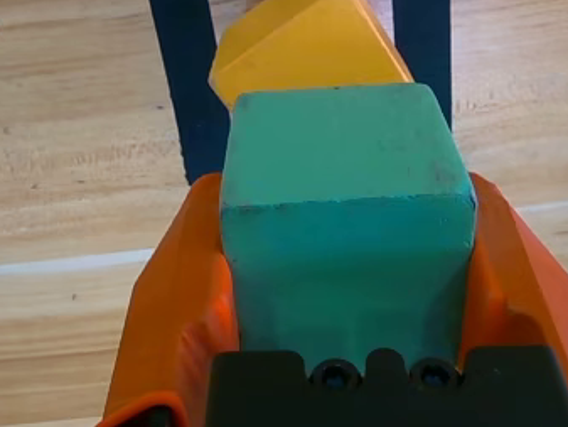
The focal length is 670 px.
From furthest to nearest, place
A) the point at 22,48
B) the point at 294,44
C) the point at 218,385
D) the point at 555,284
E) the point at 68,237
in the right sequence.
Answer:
the point at 68,237 → the point at 22,48 → the point at 294,44 → the point at 555,284 → the point at 218,385

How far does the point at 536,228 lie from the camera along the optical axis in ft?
0.886

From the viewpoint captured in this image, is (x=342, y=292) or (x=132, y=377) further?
(x=342, y=292)

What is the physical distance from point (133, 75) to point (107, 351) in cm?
13.4

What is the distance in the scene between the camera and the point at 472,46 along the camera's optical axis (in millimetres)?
229

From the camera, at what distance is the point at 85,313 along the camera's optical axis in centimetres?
29.3

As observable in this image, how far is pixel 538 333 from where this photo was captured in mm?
99

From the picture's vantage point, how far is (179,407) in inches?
3.70

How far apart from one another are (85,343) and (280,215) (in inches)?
8.51

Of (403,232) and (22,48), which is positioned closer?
(403,232)

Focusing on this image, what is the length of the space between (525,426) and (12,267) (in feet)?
0.811

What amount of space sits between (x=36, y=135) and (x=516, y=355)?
0.209 meters

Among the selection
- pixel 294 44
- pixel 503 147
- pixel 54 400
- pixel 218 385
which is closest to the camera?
pixel 218 385

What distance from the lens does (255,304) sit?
0.123m

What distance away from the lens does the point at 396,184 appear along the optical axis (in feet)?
0.368

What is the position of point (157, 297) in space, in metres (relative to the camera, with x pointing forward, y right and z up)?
(0.110, -0.021, -0.014)

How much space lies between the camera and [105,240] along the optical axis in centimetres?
27.2

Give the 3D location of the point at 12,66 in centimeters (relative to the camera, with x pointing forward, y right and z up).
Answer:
(23.3, -9.6, 5.2)

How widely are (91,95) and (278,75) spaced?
11.3cm

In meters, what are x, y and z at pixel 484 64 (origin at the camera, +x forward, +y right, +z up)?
(0.233, 0.072, 0.053)

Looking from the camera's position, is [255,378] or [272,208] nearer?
[255,378]

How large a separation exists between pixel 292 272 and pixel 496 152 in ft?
0.520

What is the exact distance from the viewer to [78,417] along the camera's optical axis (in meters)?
0.327
